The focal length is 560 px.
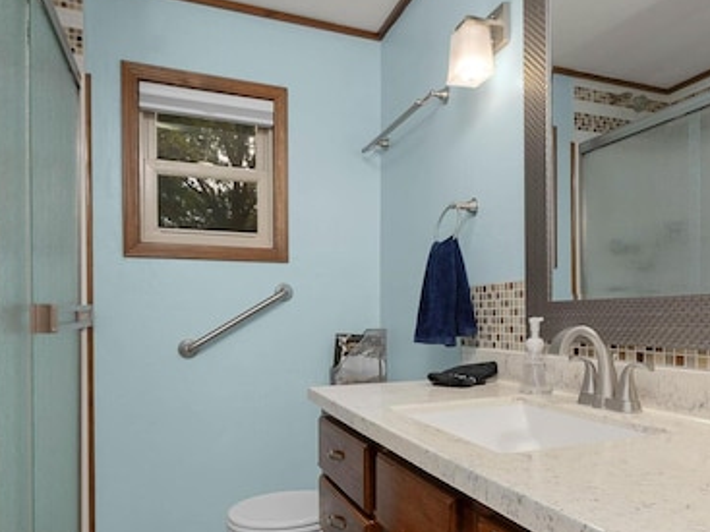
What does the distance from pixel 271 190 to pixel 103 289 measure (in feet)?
2.43

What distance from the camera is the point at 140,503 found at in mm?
2073

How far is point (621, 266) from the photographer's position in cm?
116

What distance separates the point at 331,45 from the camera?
8.14 ft

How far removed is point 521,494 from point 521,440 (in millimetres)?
621

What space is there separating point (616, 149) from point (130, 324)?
1742mm

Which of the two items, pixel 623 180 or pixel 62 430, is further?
pixel 62 430

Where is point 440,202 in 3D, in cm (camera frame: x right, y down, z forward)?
(30, -21, 193)

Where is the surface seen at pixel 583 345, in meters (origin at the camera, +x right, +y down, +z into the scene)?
(0.53, 0.18, 1.23)

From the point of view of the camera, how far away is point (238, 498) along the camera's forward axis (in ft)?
7.11

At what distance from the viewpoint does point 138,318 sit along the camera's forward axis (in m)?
2.14

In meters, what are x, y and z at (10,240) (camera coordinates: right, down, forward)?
(-0.72, -0.04, 1.27)

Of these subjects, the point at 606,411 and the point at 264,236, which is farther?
the point at 264,236

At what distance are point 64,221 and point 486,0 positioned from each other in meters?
1.46

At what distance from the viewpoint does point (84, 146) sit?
2132 millimetres

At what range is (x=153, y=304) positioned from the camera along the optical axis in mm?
2166

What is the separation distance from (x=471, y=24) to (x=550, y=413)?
43.7 inches

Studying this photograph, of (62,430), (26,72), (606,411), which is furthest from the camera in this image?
(62,430)

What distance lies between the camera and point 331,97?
246cm

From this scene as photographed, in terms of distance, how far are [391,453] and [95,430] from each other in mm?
1501

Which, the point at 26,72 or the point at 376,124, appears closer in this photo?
the point at 26,72

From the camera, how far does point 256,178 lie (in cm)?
239

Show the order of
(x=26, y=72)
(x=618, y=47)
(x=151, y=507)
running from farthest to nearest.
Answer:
(x=151, y=507), (x=26, y=72), (x=618, y=47)
